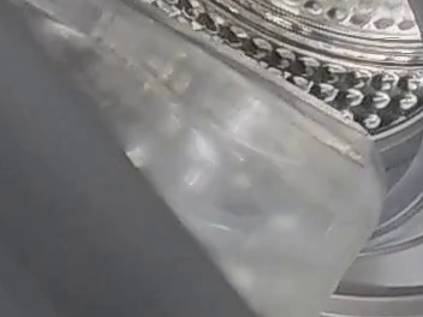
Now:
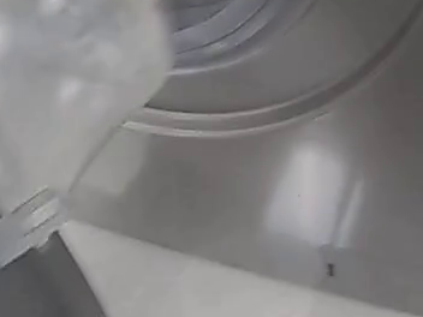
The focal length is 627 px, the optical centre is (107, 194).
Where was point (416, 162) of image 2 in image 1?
out of view
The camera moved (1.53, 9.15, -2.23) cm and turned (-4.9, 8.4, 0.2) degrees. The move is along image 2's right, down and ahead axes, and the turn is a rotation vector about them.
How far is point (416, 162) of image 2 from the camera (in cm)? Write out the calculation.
Match in image 1: out of view, so can't triangulate
Depth by eye ≈ 37.7 cm
